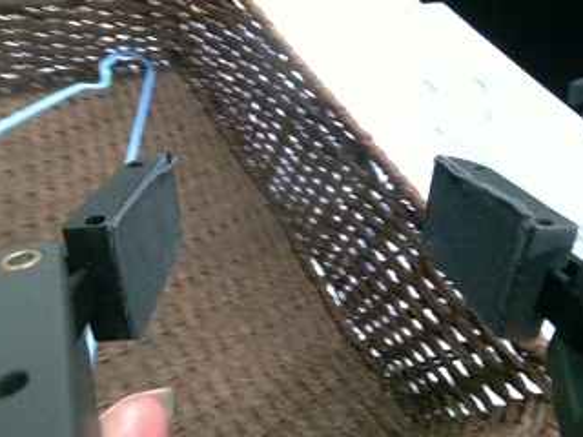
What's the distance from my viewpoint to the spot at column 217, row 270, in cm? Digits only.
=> 26.8
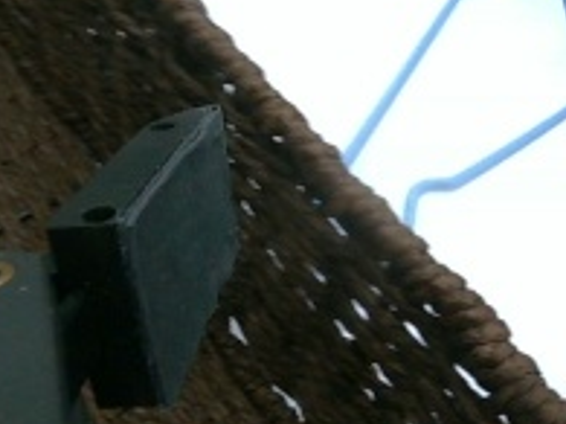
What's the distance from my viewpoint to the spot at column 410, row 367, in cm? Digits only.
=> 13.8
